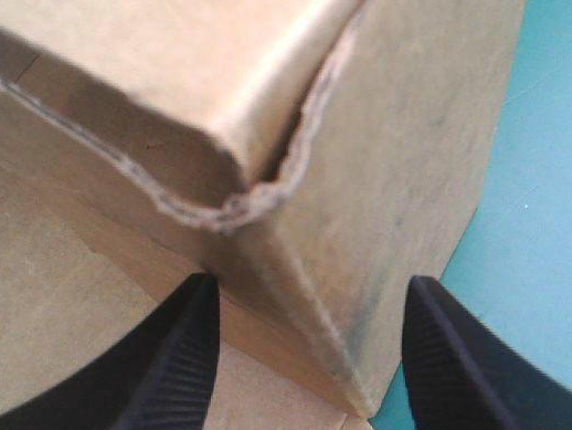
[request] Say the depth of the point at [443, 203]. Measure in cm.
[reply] 16.6cm.
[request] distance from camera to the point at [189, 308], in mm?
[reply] 102mm.
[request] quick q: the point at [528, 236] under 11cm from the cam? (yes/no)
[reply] No.
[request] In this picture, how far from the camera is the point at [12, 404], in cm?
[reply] 25.9cm.
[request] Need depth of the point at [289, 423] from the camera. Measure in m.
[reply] 0.229m.
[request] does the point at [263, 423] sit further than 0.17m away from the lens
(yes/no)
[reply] Yes.
